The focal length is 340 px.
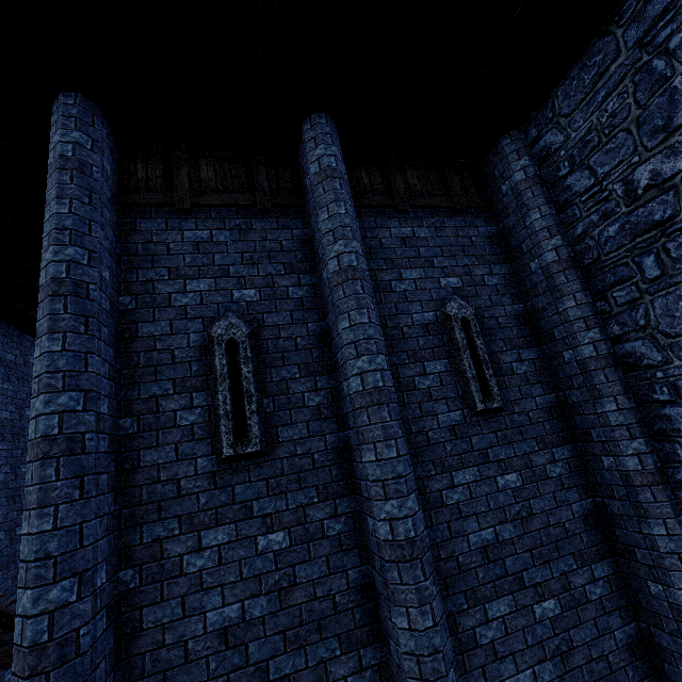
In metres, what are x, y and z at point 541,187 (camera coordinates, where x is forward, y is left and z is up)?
(5.43, -3.20, 2.45)

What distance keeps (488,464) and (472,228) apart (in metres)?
3.86

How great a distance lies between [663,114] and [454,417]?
432 centimetres

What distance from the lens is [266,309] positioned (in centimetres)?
460

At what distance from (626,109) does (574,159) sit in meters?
0.76

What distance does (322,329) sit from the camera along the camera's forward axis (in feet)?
15.4

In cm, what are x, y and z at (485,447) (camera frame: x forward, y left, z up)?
(471, -199, -146)

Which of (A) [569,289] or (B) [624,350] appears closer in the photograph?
(B) [624,350]

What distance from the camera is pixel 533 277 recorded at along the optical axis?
5.47 metres

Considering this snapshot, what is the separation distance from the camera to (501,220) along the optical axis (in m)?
6.00

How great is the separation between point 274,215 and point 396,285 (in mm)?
2110

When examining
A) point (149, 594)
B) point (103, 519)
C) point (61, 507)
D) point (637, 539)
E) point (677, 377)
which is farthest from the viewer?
point (637, 539)

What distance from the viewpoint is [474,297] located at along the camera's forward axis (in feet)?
17.9

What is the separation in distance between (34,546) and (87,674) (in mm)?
1066

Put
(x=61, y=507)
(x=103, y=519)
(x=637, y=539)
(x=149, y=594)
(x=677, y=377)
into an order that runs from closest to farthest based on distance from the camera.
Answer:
(x=61, y=507) < (x=103, y=519) < (x=149, y=594) < (x=677, y=377) < (x=637, y=539)

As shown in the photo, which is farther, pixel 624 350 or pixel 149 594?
pixel 624 350

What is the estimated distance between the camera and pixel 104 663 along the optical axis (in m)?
2.92

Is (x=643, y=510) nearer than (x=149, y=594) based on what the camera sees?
No

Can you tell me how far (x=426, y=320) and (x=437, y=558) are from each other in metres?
3.11

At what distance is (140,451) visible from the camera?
375 cm

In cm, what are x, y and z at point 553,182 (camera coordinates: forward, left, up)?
(534, -333, 248)

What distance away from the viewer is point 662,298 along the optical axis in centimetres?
412

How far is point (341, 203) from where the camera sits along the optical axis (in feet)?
14.5
